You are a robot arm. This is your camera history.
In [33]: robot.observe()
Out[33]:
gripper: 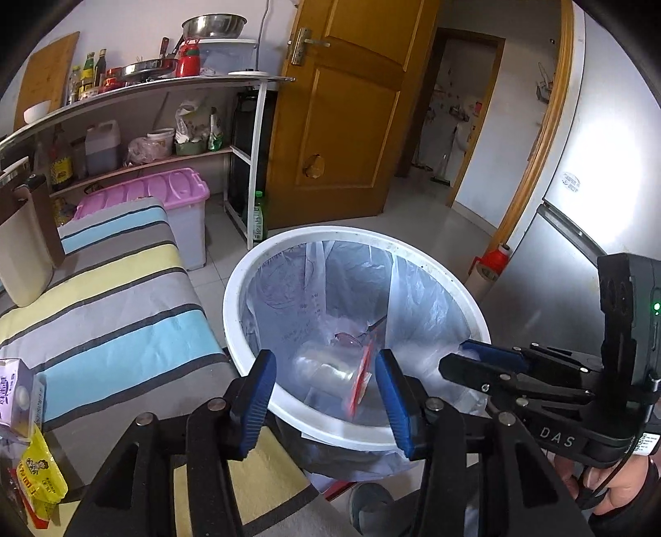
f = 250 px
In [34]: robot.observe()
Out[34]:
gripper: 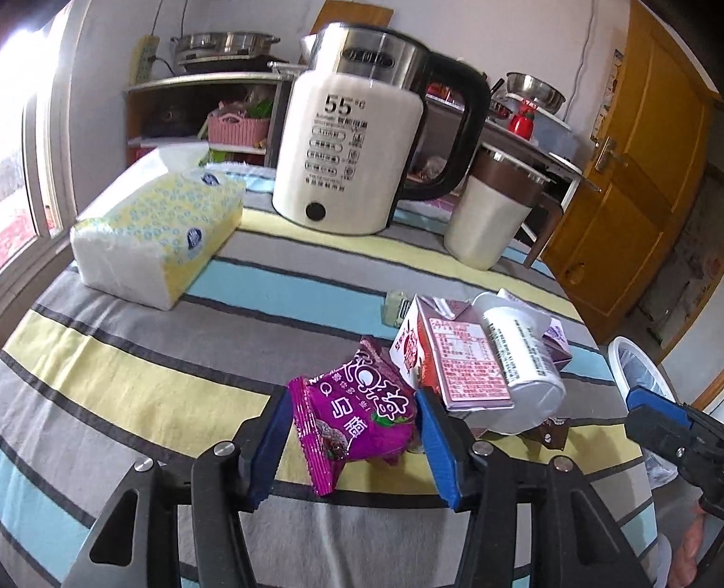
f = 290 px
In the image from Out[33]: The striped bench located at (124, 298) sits 16.4cm from the camera.
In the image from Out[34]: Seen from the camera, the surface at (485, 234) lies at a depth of 29.1cm.
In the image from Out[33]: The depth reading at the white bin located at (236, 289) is 19.2cm.
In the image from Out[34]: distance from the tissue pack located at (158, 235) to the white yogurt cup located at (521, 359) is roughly 21.3cm
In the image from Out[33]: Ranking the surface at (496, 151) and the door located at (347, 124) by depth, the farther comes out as the surface at (496, 151).
